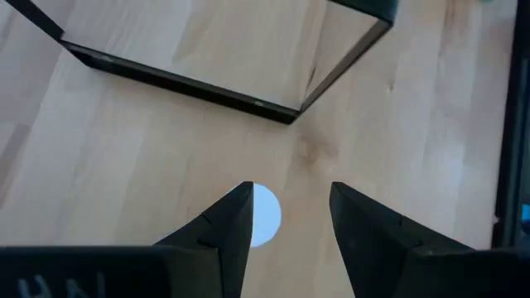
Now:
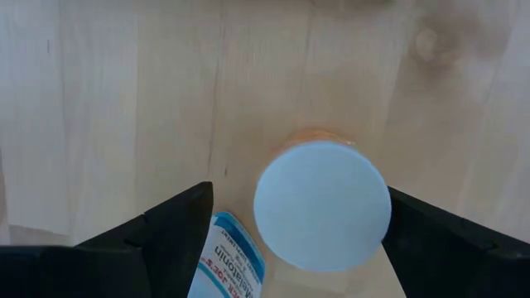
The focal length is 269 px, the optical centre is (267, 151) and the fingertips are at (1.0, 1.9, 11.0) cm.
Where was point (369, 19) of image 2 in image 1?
[276, 134]
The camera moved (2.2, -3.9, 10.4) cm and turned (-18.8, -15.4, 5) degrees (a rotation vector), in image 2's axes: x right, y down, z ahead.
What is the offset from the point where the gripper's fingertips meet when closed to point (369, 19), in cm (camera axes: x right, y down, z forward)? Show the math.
Match in image 1: (276, 134)
Lens distortion: small, but the parallax is too slight for a reliable depth
Depth by eye ~ 13.4 cm
Right of the camera ~ 5.2 cm
Down from the camera ~ -6.7 cm
From the fingertips = (right, down, depth) - fingertips = (5.2, -6.7, 13.4) - (1.0, 1.9, 11.0) = (4.2, -8.6, 2.4) cm
If I closed now, would that point be between the fingertips? no
